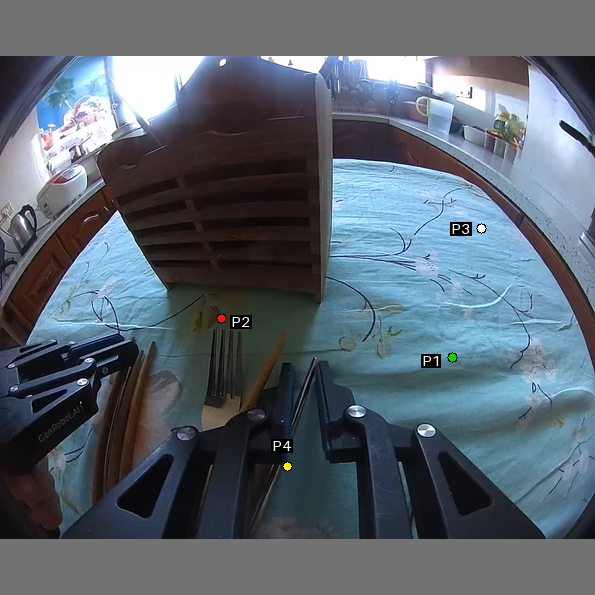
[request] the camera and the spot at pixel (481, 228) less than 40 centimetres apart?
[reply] Yep.
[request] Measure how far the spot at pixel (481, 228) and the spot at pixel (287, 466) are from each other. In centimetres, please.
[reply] I'd say 31.6 centimetres.
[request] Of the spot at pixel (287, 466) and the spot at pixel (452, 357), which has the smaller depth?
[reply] The nearer one is the spot at pixel (287, 466).
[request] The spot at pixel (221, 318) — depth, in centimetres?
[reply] It's about 15.3 centimetres away.
